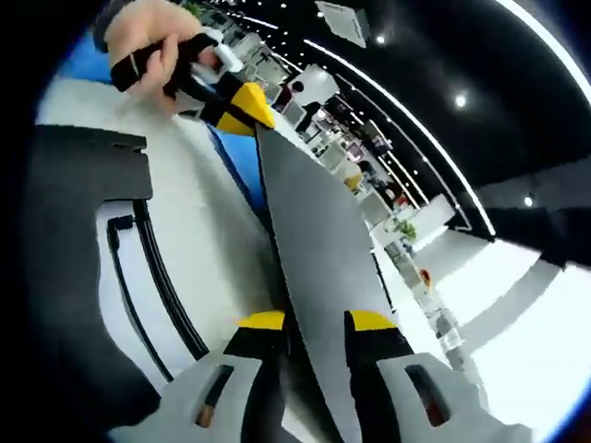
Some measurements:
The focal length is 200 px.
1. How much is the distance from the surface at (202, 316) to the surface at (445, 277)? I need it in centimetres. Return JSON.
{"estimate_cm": 478.2}
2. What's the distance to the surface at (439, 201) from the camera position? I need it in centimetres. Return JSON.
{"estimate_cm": 536.4}
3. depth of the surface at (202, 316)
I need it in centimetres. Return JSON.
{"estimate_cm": 8.6}
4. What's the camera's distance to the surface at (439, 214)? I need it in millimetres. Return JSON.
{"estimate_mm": 5421}
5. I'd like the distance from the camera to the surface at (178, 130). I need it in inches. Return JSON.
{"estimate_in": 6.3}
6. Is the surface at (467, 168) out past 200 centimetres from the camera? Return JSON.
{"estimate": true}
